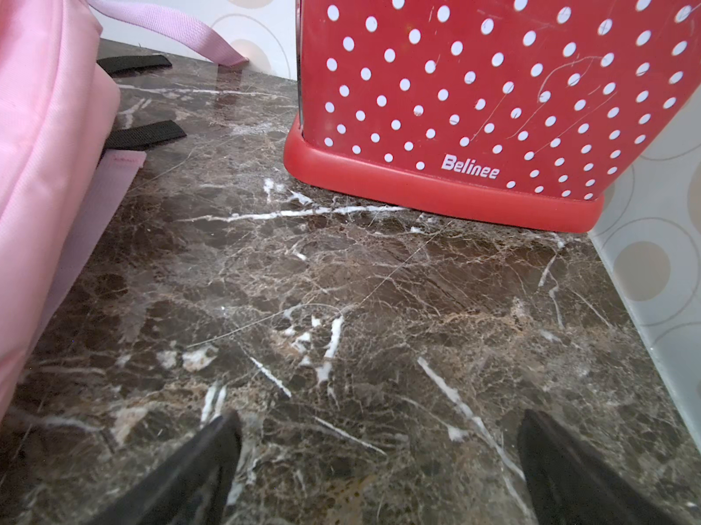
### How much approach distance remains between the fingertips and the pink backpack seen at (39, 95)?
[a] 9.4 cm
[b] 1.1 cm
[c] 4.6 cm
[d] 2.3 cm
[a] 9.4 cm

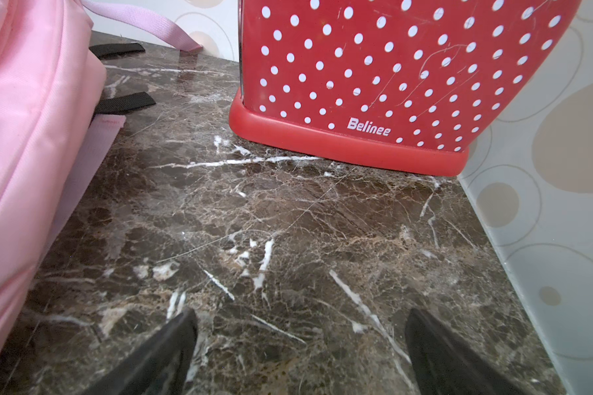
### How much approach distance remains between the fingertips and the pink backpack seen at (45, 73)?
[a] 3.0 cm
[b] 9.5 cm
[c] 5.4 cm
[b] 9.5 cm

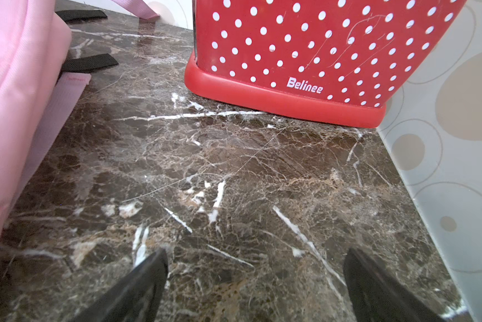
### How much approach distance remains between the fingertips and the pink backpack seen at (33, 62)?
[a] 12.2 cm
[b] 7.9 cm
[b] 7.9 cm

